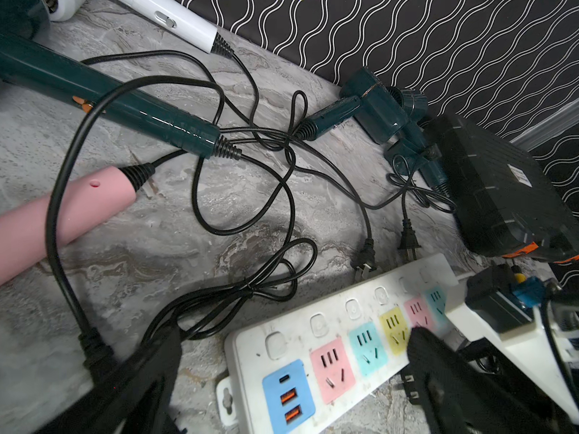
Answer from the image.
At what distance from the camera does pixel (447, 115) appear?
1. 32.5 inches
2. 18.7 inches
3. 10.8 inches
2

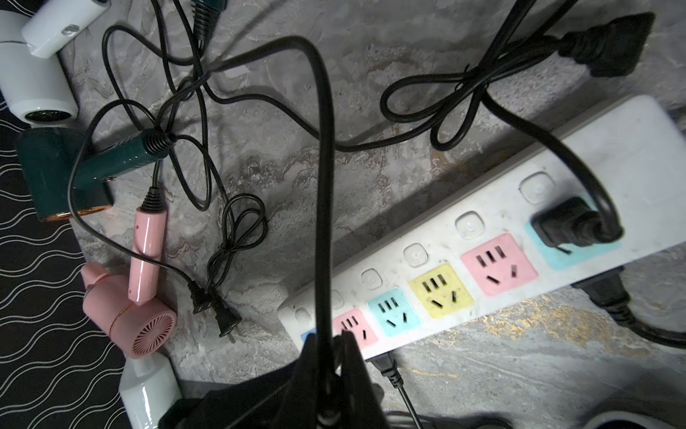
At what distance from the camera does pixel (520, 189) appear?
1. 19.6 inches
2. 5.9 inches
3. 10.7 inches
2

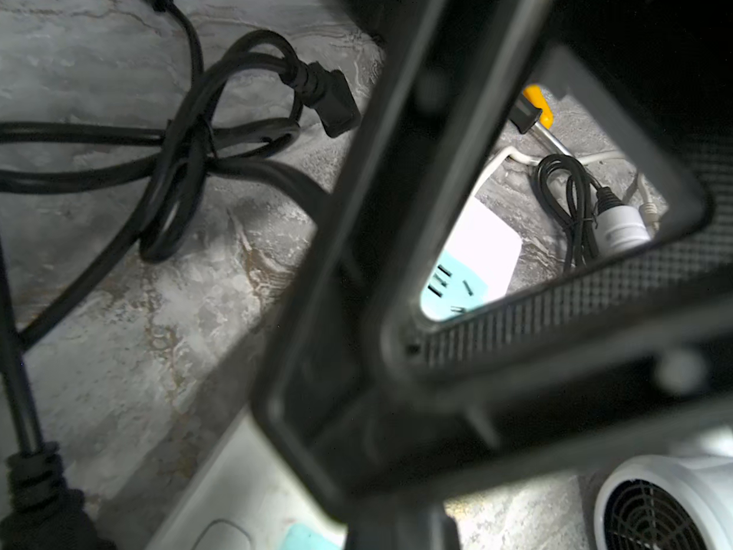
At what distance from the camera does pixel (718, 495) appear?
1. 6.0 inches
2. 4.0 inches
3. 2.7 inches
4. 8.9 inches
1

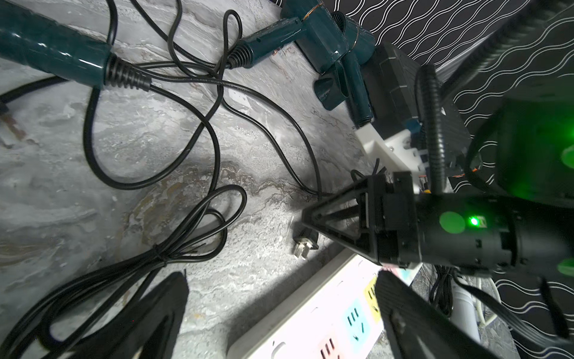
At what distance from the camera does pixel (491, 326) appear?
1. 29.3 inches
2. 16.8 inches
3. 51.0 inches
2

